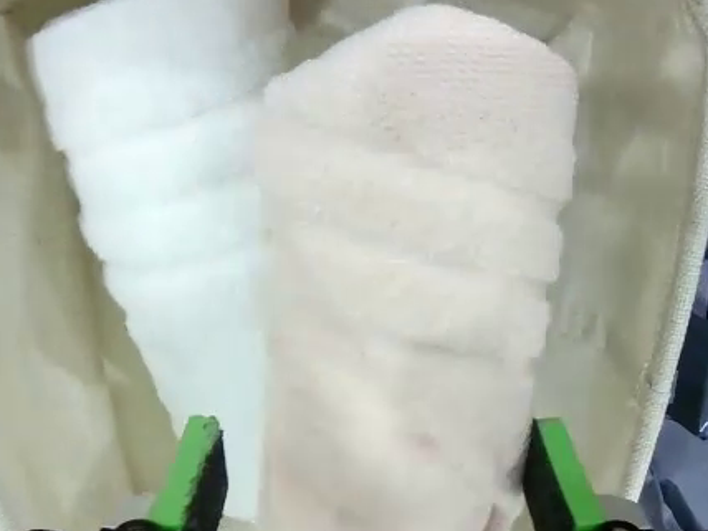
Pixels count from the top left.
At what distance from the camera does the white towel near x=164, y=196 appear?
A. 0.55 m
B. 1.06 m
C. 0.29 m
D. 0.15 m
D
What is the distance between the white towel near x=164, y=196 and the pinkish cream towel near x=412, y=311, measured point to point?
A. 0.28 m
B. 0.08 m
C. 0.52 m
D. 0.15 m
B
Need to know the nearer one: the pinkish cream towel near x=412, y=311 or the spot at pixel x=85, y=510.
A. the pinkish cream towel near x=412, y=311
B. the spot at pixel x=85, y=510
A
